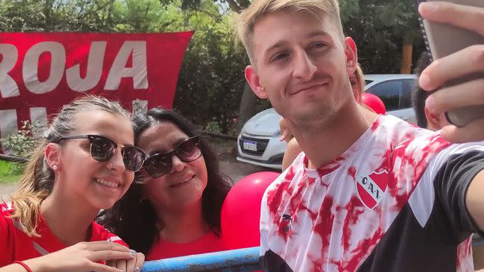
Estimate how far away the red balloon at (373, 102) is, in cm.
295.1
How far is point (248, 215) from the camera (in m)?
2.06
